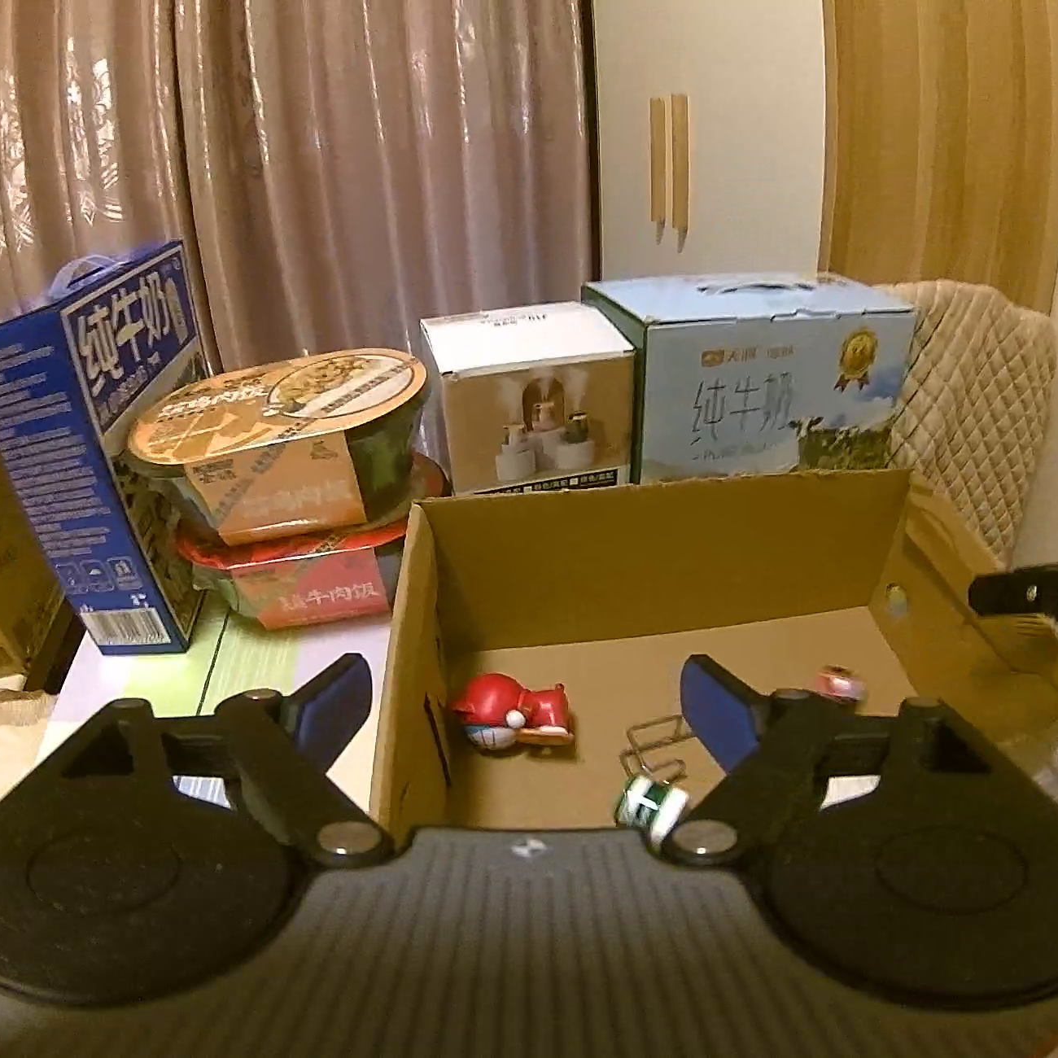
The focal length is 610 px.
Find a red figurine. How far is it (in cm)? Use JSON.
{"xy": [499, 710], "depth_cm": 33.0}
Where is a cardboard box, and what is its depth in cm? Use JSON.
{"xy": [756, 373], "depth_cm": 41.9}
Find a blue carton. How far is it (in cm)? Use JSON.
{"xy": [64, 376], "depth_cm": 28.1}
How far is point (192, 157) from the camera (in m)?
0.942
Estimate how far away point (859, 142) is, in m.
0.477
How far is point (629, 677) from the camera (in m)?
0.395
